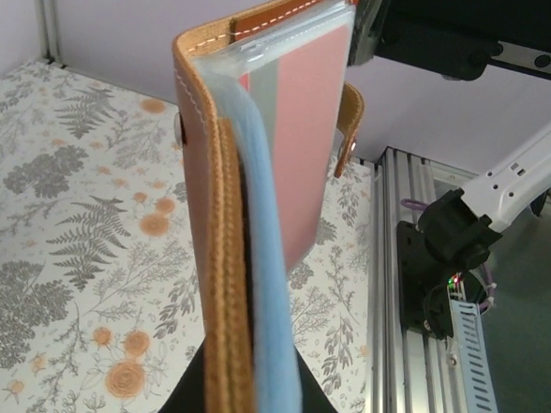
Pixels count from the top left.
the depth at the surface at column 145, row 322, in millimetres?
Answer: 464
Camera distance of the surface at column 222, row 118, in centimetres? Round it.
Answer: 8
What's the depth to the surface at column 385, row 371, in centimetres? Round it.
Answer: 51
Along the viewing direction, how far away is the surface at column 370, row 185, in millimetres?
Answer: 754
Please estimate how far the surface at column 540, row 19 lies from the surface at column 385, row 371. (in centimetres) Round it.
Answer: 44
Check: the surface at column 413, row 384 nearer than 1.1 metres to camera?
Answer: Yep.
